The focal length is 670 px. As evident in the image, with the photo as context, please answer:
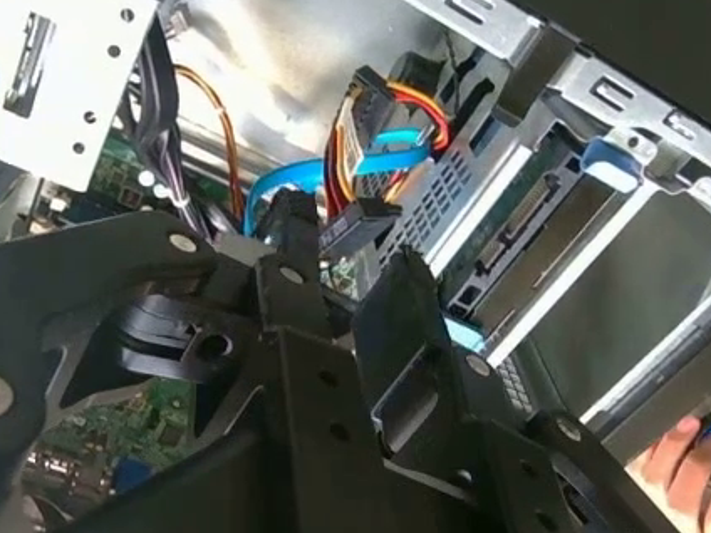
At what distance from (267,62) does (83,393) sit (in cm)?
26.8

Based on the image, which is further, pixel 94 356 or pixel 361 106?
pixel 361 106

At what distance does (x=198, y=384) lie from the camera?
0.11 meters

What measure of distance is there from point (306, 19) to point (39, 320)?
280 millimetres

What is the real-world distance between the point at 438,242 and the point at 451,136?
5.2 cm

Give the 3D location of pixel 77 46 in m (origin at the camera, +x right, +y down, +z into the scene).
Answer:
(-0.072, -0.057, 0.170)

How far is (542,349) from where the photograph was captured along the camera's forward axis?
1.079 ft

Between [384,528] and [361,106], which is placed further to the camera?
[361,106]

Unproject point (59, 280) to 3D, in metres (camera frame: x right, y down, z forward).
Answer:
(-0.039, 0.002, 0.085)

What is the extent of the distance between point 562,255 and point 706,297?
0.159 feet

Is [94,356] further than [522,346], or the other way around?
[522,346]

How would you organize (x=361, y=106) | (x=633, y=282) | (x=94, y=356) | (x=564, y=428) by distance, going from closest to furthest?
(x=94, y=356), (x=564, y=428), (x=361, y=106), (x=633, y=282)

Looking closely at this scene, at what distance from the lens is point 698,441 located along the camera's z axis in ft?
1.55

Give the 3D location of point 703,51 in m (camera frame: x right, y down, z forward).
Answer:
(0.086, -0.053, 0.174)

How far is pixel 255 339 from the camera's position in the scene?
105 mm

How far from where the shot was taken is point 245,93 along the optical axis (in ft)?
1.12

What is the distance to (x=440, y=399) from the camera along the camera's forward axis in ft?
0.38

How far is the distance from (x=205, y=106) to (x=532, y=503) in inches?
11.50

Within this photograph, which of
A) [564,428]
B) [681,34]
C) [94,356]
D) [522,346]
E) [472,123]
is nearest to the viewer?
[94,356]

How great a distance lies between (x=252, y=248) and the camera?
0.422 ft

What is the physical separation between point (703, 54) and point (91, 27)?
0.15 metres

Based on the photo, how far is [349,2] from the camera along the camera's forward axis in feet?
1.06

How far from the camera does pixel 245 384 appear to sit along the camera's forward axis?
98mm
